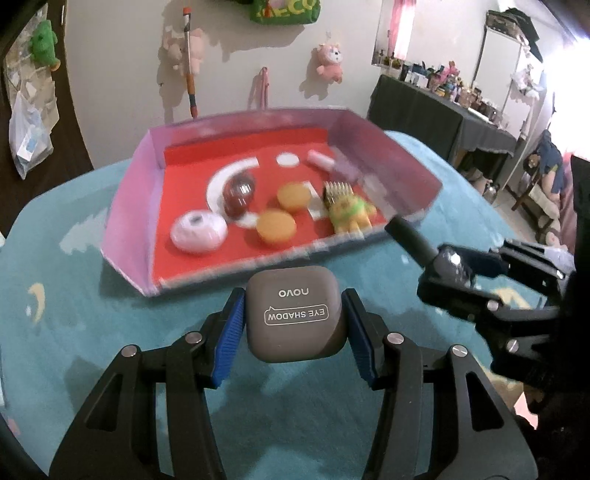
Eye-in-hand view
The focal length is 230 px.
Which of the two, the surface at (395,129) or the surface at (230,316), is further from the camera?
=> The surface at (395,129)
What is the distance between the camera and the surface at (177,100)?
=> 0.904 m
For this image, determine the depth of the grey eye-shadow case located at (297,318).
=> 0.100 m
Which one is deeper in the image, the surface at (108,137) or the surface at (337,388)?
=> The surface at (108,137)
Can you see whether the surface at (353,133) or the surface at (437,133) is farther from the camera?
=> The surface at (437,133)
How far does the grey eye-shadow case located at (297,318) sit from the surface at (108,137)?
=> 1.383 m
